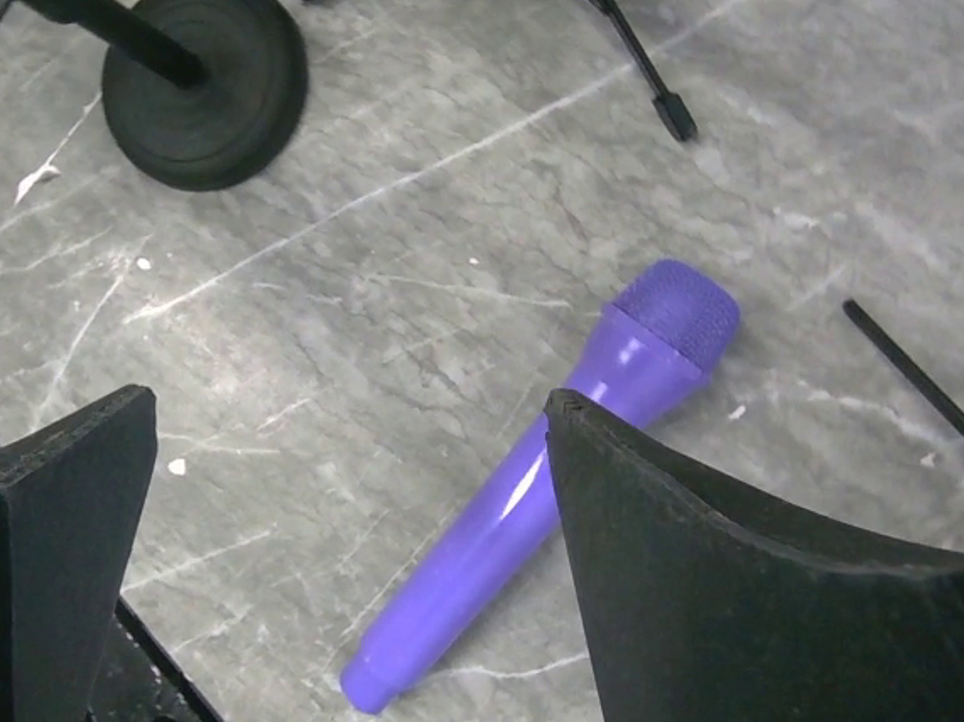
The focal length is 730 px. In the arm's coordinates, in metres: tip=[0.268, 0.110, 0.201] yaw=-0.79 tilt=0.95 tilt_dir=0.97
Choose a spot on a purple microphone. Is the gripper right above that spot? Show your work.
Purple microphone: pixel (662, 334)
Going straight down, the gripper lands at: (477, 377)
Gap right in the image ≈ 0.076 m
Gap up in the image ≈ 0.018 m
Image right, in the arm's axes = (cos(yaw), sin(yaw)) = (cos(-0.79), sin(-0.79)) = (0.704, -0.710)
Image up, in the arm's axes = (-sin(yaw), cos(yaw)) = (0.710, 0.704)
Move = gap right * image right + gap up * image up = 0.076 * (0.704, -0.710) + 0.018 * (0.710, 0.704) = (0.066, -0.041) m
Target = tip + move = (0.268, 0.110) + (0.066, -0.041) = (0.334, 0.069) m
Length of the move = sqrt(0.066^2 + (-0.041)^2) = 0.078 m
Lined up (within 0.02 m)? 0.078 >= 0.02, so no
